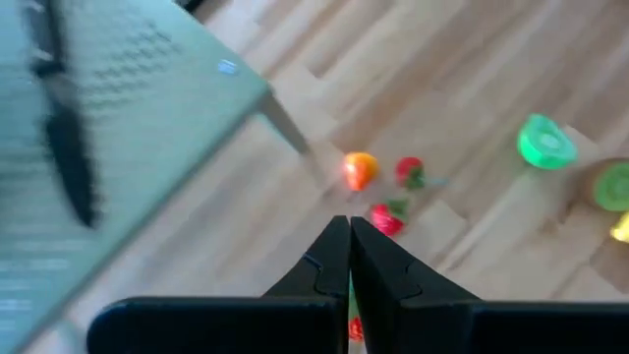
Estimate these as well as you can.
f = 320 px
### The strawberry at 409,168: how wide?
~2.6 cm

